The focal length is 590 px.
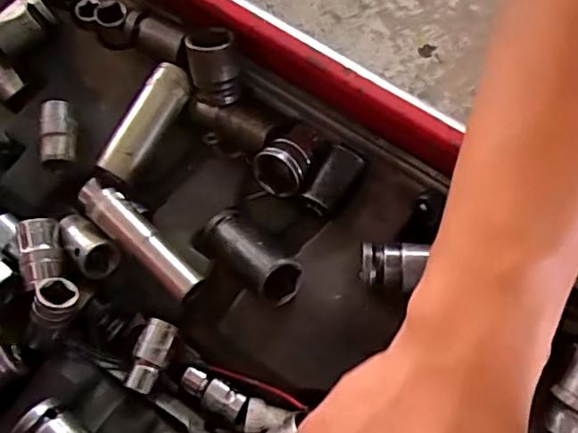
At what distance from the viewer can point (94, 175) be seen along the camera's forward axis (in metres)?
0.351

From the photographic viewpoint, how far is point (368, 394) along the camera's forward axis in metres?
0.241

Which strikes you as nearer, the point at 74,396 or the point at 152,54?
the point at 74,396

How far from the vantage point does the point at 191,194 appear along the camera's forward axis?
34.2cm

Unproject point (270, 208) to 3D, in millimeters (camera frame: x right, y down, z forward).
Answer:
(-11, -5, 358)

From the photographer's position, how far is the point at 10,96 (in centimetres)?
37.7

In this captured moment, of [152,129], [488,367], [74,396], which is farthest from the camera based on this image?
[152,129]

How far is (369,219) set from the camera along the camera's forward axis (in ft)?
1.105

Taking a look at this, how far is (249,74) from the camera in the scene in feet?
1.181

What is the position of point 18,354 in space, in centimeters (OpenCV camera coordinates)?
(-14.4, 7.3, 31.3)

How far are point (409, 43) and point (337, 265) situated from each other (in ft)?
3.105

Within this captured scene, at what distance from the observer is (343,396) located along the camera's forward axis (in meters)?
0.251

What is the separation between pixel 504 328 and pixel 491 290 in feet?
0.049

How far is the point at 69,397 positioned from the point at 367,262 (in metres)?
0.173

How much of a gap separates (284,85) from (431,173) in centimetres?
10.2

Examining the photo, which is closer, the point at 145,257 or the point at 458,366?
the point at 458,366

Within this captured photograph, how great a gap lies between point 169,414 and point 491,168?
21.0 cm

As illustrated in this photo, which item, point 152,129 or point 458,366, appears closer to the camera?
point 458,366

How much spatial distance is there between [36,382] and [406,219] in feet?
0.714

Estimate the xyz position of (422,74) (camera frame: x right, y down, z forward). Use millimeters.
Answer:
(258, -275, 1140)

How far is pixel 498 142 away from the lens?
230 mm

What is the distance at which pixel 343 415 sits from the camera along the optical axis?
0.243 metres

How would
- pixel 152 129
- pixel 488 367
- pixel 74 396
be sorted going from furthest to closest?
pixel 152 129
pixel 74 396
pixel 488 367
